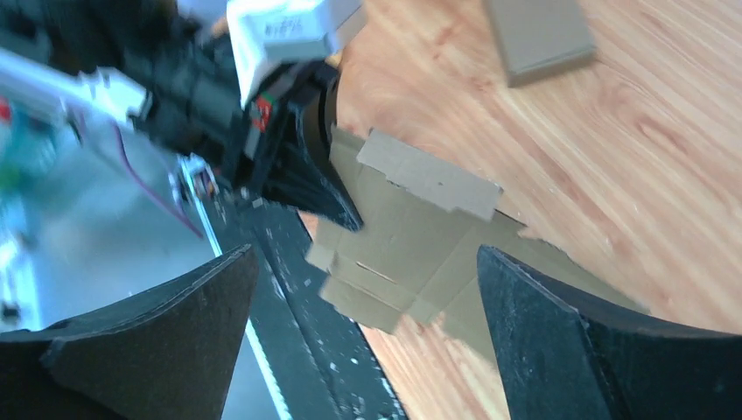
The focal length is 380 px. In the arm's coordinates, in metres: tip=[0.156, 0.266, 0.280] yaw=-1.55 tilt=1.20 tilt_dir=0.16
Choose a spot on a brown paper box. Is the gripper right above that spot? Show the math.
Brown paper box: at (400, 266)
Spot straight below the gripper: (430, 287)
Error right in the picture ≈ -0.022 m
Error up in the picture ≈ 0.016 m
Picture right, in the arm's axes = (cos(yaw), sin(yaw)) = (cos(-1.55), sin(-1.55)) = (0.021, -1.000)
Picture up, in the arm's axes = (-sin(yaw), cos(yaw)) = (1.000, 0.021)
Move = error right × picture right + error up × picture up = -0.022 × (0.021, -1.000) + 0.016 × (1.000, 0.021) = (0.016, 0.022) m
New position = tip + move = (0.156, 0.266) + (0.016, 0.022) = (0.172, 0.288) m
Distance to move = √(0.016² + 0.022²) = 0.027 m
Lined up (within 0.02 m)? 0.027 ≥ 0.02, so no
